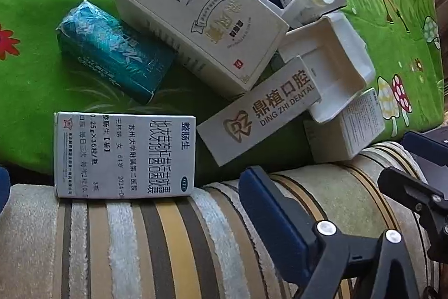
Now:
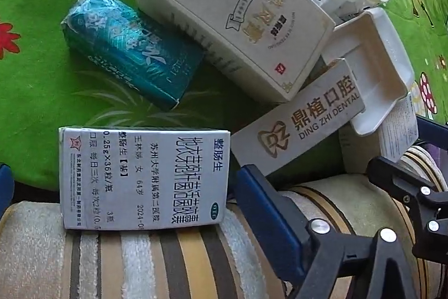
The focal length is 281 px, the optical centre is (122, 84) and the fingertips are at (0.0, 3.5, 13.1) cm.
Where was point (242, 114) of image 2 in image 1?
[209, 106]
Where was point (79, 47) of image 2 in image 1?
[70, 50]
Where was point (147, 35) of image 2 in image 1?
[127, 39]
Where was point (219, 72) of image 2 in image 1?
[189, 72]
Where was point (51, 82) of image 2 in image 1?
[46, 79]
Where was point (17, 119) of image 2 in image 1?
[17, 110]
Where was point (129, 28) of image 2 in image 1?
[112, 34]
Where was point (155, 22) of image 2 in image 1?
[134, 29]
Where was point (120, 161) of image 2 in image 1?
[103, 138]
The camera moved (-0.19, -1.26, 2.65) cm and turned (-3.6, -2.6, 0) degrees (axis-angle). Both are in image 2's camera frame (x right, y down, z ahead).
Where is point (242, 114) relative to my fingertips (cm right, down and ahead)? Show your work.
Match in image 1: (209, 106)
Lens distortion: too large to triangulate
Estimated depth: about 15.6 cm
Right of the camera: about 7.1 cm
Down from the camera: about 1.8 cm
From the fingertips = (right, down, depth) - fingertips = (7.1, 1.8, 15.6) - (0.0, 3.5, 13.1) = (7.1, -1.7, 2.5) cm
Would the fingertips close on that exact spot? no
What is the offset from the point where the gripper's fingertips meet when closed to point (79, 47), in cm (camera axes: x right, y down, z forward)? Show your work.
Match in image 1: (70, 50)
Lens distortion: small
Without the rotation = (70, 50) rotated by (3.6, 2.6, 0) degrees = (83, 32)
Shift in y = 32 - 47 = -15 px
Pixels from centre = 32 - 84 = -52 px
Depth = (focal length * move down - pixels from centre * move ahead) / shift = (281 * (-1.26) - (-52) * 2.65) / (-15) = (-354.06 - (-137.8)) / (-15) = -216.26 / (-15) = 14.4 cm
Right of the camera = (x - centre x) * depth / focal length = (79 - 122) * 14.4 / 281 = -2.2 cm
Down from the camera = (y - centre y) * depth / focal length = (47 - 84) * 14.4 / 281 = -1.9 cm
From the fingertips = (right, down, depth) - fingertips = (-2.2, -1.9, 14.4) - (0.0, 3.5, 13.1) = (-2.2, -5.4, 1.3) cm
Would the fingertips close on that exact spot? no
